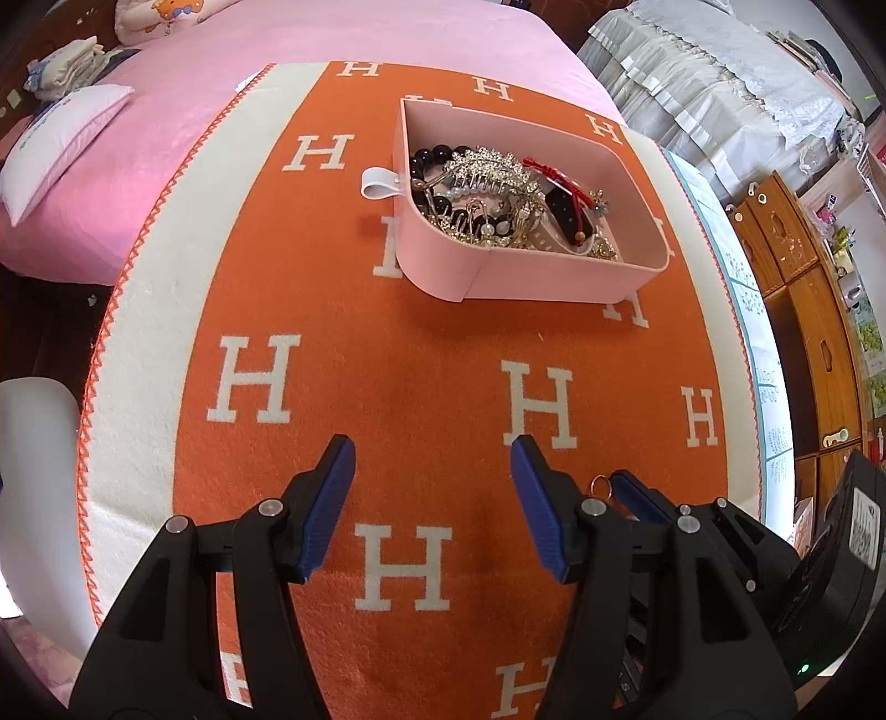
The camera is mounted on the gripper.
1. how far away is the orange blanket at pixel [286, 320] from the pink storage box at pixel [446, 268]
approx. 9 centimeters
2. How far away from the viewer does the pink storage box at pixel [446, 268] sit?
approx. 16 centimeters
